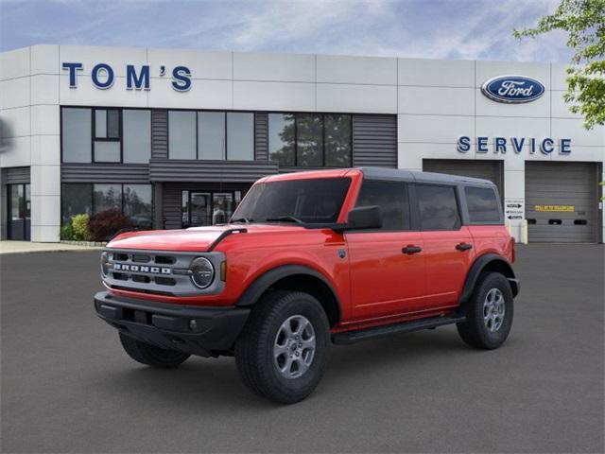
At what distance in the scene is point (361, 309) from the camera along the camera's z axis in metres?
5.11

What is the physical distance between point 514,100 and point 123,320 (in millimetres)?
27436

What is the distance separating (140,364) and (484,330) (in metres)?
3.59

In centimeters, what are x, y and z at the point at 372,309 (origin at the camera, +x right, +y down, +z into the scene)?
(63, 74, 521)

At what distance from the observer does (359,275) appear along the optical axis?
505 cm

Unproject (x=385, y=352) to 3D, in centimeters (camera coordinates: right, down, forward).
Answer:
(89, 136, 632)

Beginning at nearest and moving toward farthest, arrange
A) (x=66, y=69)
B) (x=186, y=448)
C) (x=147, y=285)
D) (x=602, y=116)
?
(x=186, y=448) < (x=147, y=285) < (x=602, y=116) < (x=66, y=69)

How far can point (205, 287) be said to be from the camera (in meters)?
4.25

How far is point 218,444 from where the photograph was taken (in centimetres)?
371

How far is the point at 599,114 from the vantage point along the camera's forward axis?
14.4 m

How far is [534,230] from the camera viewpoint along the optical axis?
29375 mm

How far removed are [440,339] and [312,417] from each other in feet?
10.5

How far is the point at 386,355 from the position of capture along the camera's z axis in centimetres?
619

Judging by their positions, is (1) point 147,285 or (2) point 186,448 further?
(1) point 147,285

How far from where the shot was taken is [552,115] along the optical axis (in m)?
28.9

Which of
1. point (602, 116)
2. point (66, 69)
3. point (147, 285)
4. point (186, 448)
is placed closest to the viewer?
point (186, 448)

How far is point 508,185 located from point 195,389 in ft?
85.9

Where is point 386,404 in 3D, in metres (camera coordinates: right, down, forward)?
(0.64, 1.36, 4.49)

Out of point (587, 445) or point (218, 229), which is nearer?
point (587, 445)

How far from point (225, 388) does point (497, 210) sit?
155 inches

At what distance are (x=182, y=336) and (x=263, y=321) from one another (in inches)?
23.3

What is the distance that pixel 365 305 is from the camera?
5.13 meters
